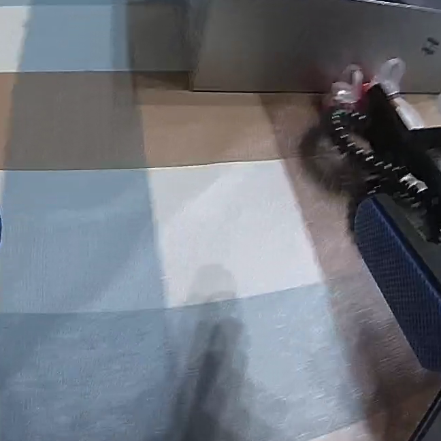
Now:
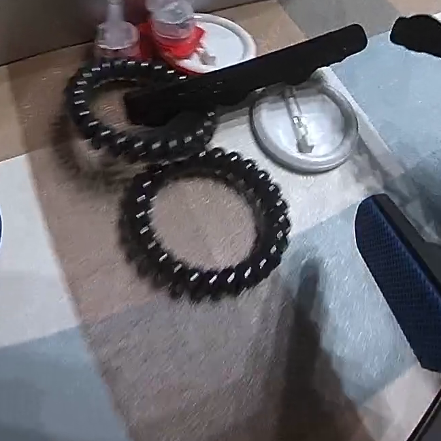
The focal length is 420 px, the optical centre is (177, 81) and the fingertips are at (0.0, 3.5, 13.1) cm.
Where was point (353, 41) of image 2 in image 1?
out of view
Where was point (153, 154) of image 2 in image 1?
[383, 171]
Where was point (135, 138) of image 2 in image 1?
[378, 159]
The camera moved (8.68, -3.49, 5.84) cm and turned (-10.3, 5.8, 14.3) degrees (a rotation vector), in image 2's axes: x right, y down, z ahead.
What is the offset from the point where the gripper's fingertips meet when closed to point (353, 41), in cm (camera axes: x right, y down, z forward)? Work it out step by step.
Same point in image 1: out of view, so can't triangulate
Estimated depth ~ 14.6 cm
Right of the camera ~ 6.5 cm
Down from the camera ~ -1.5 cm
Offset = (right, down, depth) - fingertips = (6.5, -1.5, 14.6) - (0.0, 3.5, 13.1) = (6.5, -5.0, 1.5) cm
Between the fingers? no
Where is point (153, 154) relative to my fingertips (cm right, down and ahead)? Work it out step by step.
Same point in image 1: (383, 171)
Lens distortion: too large to triangulate
Estimated depth ~ 12.6 cm
Right of the camera = (x - centre x) * depth / focal length = (153 - 177) * 12.6 / 420 = -0.7 cm
Down from the camera = (y - centre y) * depth / focal length = (154 - 81) * 12.6 / 420 = 2.2 cm
Offset = (right, down, depth) - fingertips = (-0.7, 2.2, 12.6) - (0.0, 3.5, 13.1) = (-0.7, -1.3, -0.5) cm
Between the fingers? maybe
